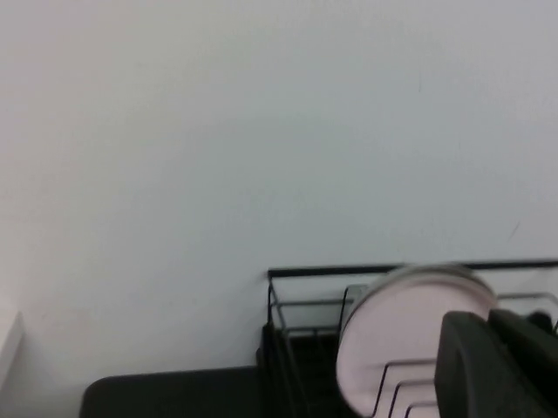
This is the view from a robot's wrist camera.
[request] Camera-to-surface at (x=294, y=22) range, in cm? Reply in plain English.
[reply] From the lens, the surface at (x=294, y=22) is about 53.3 centimetres away.
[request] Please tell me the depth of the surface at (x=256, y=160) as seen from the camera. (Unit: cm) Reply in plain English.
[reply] The surface at (x=256, y=160) sits 59.7 centimetres from the camera.
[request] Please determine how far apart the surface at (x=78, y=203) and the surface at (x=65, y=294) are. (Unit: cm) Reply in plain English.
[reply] The surface at (x=78, y=203) and the surface at (x=65, y=294) are 13.0 centimetres apart.
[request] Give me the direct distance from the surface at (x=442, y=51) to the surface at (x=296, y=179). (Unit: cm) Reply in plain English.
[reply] Straight-line distance, the surface at (x=442, y=51) to the surface at (x=296, y=179): 20.9 centimetres.
